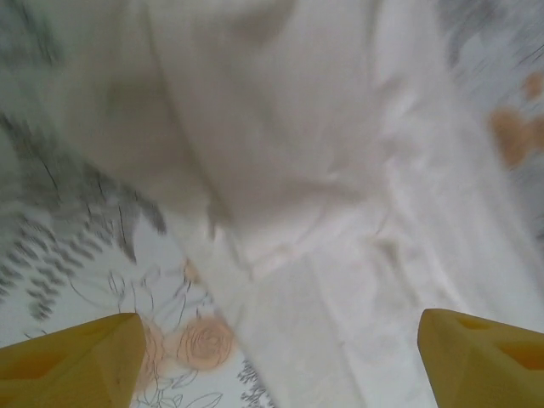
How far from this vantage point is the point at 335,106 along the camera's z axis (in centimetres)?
20.0

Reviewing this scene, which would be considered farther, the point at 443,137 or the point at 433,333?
the point at 443,137

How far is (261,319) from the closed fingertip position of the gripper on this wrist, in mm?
90

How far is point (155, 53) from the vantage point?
167 millimetres

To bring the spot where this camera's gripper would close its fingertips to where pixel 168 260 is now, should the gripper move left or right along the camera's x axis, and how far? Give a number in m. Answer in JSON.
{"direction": "left", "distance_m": 0.055}

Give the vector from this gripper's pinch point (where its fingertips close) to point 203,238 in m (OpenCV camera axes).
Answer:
(-0.039, -0.017, 0.077)

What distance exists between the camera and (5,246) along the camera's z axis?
143mm

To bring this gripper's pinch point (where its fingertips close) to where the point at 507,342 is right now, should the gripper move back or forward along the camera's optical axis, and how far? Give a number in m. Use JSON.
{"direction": "back", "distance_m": 0.024}

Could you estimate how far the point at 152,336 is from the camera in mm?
160

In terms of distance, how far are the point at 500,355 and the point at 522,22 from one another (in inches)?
11.84

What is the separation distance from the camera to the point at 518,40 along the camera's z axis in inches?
10.10

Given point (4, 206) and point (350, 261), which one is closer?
point (4, 206)

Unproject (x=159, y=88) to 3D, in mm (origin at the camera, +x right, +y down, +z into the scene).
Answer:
(-59, -59, 167)

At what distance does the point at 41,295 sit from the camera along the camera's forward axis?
0.146m

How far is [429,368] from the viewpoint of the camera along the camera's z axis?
0.089 meters

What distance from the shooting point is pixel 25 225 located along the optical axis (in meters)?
0.146

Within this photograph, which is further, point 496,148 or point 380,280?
point 496,148

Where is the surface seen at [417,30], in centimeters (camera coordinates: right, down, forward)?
(9.8, -11.9, 22.4)

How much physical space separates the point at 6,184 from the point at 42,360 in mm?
108

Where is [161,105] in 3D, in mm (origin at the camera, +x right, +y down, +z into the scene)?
(-58, -50, 167)

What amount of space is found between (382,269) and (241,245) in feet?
0.297

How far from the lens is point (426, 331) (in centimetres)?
9.0

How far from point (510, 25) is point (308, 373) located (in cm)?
29.3

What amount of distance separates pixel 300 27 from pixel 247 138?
0.076m

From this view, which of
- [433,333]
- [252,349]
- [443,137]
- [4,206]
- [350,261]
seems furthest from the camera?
[443,137]

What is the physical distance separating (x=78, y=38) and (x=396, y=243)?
0.207 metres

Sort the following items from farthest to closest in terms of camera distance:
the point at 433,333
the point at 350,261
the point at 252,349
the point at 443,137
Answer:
the point at 443,137
the point at 350,261
the point at 252,349
the point at 433,333
